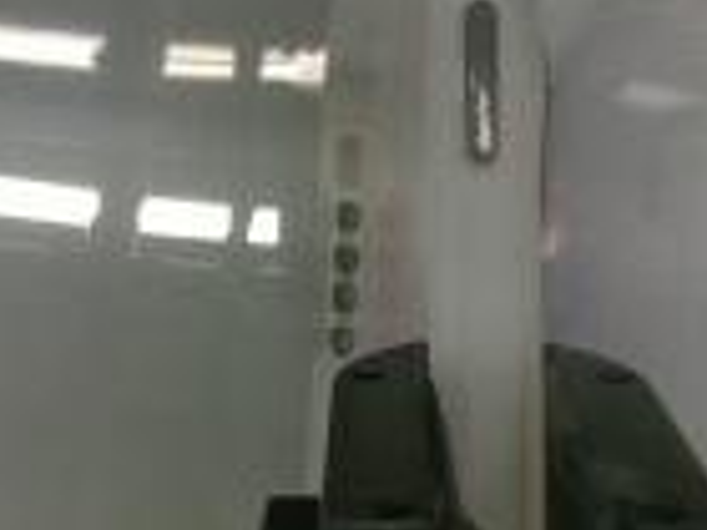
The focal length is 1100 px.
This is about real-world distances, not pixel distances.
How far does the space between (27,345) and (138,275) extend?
20 millimetres

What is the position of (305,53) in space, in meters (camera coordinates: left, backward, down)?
(0.008, -0.187, -0.035)

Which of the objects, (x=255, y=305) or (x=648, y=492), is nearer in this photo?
(x=648, y=492)

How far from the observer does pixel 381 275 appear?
0.175 m

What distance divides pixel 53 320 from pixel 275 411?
0.037 metres

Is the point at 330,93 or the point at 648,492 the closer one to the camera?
the point at 648,492

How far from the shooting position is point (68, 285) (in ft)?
0.570

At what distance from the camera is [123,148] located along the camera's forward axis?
0.180 metres

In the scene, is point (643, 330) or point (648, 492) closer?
point (648, 492)

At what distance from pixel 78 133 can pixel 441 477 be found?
0.374 feet

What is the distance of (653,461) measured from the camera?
82 mm

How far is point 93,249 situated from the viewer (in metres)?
0.175

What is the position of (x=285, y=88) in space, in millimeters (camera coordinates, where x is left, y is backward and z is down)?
(11, -185, -29)

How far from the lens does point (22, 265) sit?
0.174 meters

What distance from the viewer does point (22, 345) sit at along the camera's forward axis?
6.72 inches

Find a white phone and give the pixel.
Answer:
[446, 159]

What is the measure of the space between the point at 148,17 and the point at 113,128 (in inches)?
0.79

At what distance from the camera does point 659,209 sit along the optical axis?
0.607 ft
